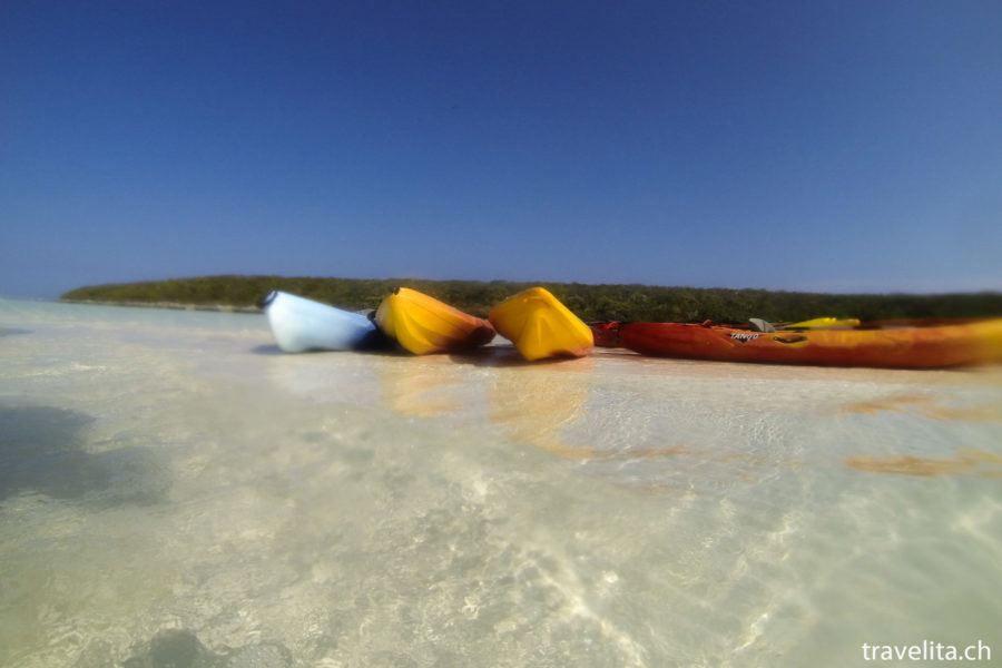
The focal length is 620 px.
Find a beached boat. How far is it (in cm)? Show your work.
Position in the image: (430, 324)
Opposite edges: (376, 311), (491, 339)
Apparent span = sqrt((491 - 376)^2 + (339 - 311)^2) = 118 px
Real span: about 80.0 cm
Distance from the camera = focal length * real span / apparent span = 620 * 80.0 / 118 = 420.3 cm
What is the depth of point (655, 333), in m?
4.374
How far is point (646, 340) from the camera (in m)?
4.454
